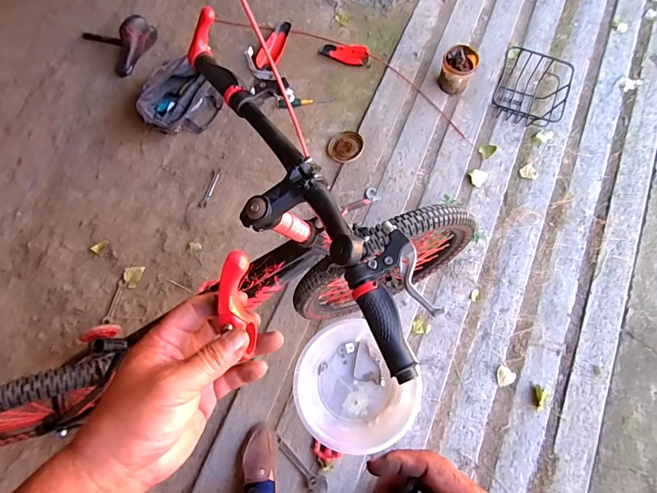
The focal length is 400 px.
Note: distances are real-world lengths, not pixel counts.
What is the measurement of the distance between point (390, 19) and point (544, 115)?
0.688 meters

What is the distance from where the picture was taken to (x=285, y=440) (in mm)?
1149

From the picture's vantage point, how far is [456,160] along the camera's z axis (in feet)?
4.514

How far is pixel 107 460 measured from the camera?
0.257 metres

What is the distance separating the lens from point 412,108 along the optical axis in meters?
1.446

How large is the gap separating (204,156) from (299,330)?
72.0cm

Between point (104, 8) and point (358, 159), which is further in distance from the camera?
point (104, 8)

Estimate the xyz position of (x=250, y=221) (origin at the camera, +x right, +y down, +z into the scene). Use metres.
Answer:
(-0.099, -0.032, 0.514)

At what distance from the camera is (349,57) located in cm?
151.1

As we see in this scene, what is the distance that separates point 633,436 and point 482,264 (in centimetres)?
63.7

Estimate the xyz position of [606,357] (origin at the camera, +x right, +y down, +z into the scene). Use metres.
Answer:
(0.848, 0.337, 1.175)

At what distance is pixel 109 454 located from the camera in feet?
0.847

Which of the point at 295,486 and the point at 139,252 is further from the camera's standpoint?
the point at 139,252

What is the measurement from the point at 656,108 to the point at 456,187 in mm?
810

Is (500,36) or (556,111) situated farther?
(500,36)

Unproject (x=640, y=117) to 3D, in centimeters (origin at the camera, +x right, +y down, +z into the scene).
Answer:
(112.7, -46.7, 138.7)

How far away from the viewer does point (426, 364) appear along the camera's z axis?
1155 mm

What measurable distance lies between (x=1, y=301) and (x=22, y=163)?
0.488 m

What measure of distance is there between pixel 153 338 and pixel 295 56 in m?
1.450

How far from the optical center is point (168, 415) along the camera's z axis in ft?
0.885

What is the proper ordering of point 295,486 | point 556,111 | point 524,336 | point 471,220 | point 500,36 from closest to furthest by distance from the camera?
point 471,220 → point 295,486 → point 524,336 → point 556,111 → point 500,36

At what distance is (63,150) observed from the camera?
1471mm

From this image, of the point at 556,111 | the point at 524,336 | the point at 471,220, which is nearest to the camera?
the point at 471,220
